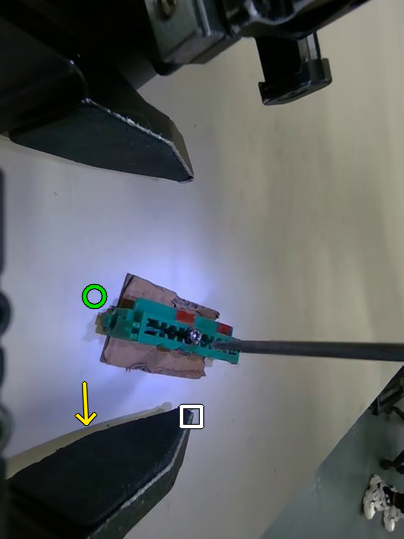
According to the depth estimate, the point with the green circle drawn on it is nine centimetres from the camera.
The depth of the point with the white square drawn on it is ten centimetres.
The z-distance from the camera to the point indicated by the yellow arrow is nine centimetres.
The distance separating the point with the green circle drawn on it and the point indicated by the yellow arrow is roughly three centimetres.
